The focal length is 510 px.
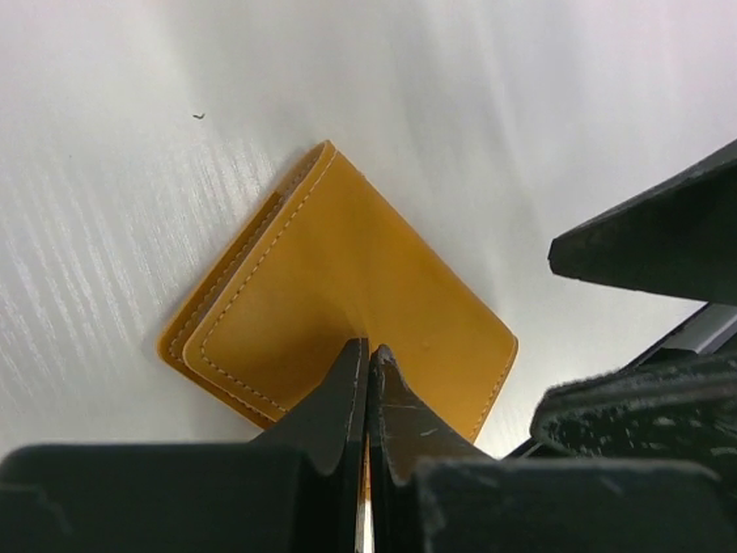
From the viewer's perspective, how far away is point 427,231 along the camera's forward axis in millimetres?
184

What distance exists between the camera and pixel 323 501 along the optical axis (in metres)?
0.043

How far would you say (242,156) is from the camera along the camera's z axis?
5.82 inches

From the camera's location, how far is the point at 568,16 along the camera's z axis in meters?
0.219

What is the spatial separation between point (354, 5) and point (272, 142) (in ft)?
0.176

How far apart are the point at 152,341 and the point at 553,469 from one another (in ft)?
0.412

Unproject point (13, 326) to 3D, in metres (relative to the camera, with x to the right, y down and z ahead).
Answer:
(-0.085, 0.012, 0.120)

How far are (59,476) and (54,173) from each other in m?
0.114

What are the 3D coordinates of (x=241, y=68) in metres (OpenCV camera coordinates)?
(-0.036, -0.059, 0.146)

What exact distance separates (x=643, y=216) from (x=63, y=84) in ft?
0.519

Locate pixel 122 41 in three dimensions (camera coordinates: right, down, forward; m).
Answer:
(-0.063, -0.060, 0.130)

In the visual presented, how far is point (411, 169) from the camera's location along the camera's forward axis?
17.9cm

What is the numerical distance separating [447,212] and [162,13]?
4.29 inches

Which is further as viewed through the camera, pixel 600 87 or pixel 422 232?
pixel 600 87

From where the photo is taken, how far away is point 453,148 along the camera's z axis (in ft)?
0.620

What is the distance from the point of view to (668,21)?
0.258 meters

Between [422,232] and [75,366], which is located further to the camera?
[422,232]

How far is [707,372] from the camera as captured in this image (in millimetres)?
92

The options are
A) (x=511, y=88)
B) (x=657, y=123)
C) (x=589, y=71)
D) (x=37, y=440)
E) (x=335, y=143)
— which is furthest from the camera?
(x=657, y=123)

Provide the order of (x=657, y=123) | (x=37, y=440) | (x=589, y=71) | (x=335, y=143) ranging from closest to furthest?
(x=37, y=440) → (x=335, y=143) → (x=589, y=71) → (x=657, y=123)

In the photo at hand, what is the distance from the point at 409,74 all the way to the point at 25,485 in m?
0.171

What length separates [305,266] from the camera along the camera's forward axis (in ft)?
0.471

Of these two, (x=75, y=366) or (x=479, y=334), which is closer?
(x=75, y=366)
